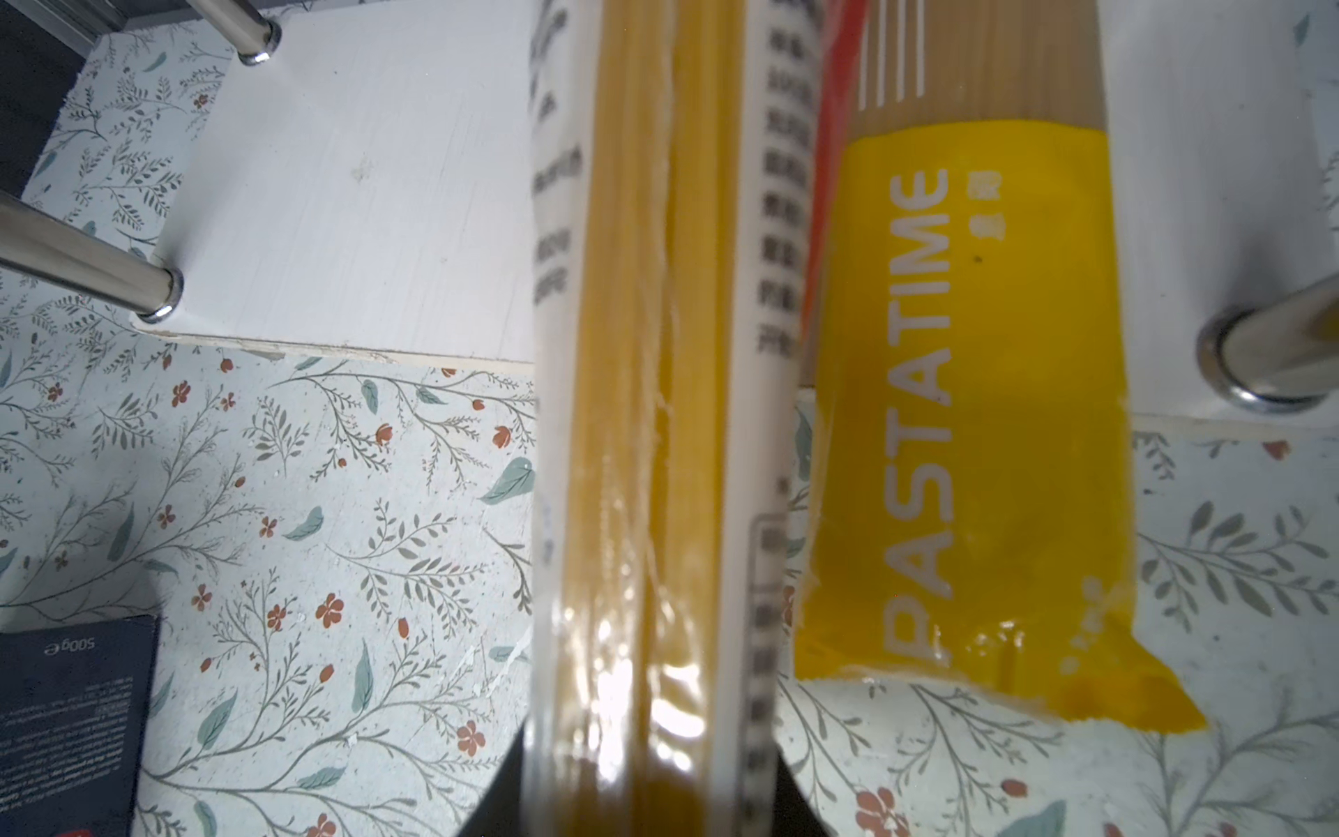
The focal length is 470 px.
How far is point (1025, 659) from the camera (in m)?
0.109
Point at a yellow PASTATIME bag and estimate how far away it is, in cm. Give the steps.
Pixel: (973, 503)
Edge pixels: (998, 693), (1044, 122)
Apparent size = sqrt((1044 - 998)**2 + (693 - 122)**2) = 573 px
Actual size ~ 14.8 cm
Distance = focal length * actual size / apparent size = 470 * 14.8 / 573 = 12.1 cm
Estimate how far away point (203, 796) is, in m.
0.247
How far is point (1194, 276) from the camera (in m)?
0.145
